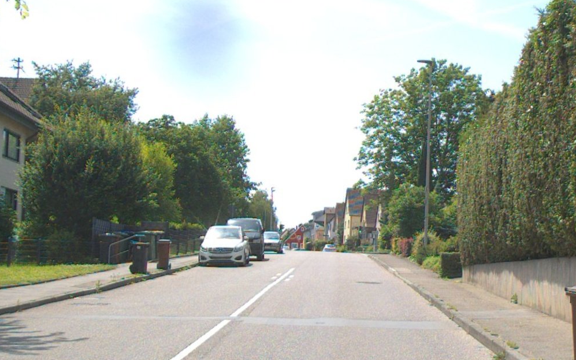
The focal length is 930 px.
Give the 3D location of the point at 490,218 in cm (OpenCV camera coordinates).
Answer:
(443, 79, 2010)

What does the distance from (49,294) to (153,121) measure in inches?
2294

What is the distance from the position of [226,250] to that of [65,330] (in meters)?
23.5

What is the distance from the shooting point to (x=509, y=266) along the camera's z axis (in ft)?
63.1

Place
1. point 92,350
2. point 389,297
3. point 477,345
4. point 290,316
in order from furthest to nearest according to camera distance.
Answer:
point 389,297
point 290,316
point 477,345
point 92,350

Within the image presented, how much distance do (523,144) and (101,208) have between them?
1035 inches

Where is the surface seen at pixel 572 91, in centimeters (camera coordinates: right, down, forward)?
(364, -109, 1176)

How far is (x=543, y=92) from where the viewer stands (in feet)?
45.1

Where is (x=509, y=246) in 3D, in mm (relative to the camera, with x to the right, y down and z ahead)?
(4434, 1256, 18326)

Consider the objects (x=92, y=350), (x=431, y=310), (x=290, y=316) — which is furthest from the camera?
(x=431, y=310)

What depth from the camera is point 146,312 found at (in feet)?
54.8

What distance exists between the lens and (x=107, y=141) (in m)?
38.6

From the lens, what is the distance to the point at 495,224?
19762 millimetres

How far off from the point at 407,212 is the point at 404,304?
1563 inches

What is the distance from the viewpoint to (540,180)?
14.6 meters

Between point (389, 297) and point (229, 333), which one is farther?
point (389, 297)

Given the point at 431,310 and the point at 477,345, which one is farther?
the point at 431,310

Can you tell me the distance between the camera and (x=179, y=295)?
20.9 metres

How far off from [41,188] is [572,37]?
2976cm

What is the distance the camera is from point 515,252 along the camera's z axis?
1850cm

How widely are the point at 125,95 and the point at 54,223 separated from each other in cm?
3015

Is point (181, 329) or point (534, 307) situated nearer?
point (181, 329)

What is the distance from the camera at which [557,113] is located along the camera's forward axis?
12785 mm
